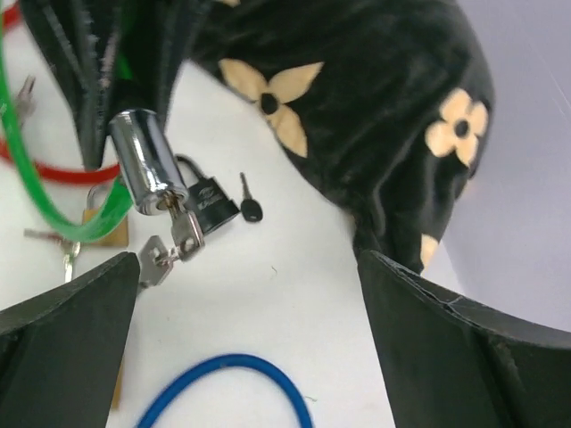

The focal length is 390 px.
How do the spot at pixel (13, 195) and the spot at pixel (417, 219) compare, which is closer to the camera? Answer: The spot at pixel (13, 195)
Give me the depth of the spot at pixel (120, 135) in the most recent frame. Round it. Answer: Approximately 15 cm
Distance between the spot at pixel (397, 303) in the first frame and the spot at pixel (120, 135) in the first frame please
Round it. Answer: Approximately 12 cm
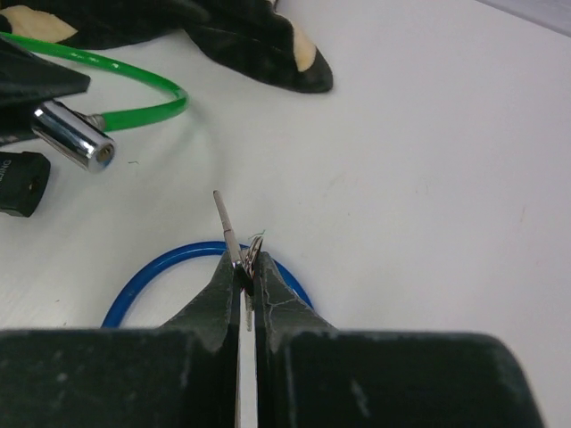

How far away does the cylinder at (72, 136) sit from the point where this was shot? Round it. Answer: Approximately 19 cm
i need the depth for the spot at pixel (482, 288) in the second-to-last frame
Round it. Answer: Approximately 69 cm
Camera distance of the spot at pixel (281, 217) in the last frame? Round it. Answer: Approximately 34 cm
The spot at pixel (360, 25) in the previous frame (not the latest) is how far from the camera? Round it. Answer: Approximately 43 cm
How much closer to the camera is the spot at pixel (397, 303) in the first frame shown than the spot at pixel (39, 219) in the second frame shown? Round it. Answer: 21 cm
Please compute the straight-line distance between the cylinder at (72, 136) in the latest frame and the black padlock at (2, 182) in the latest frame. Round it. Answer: Approximately 17 cm
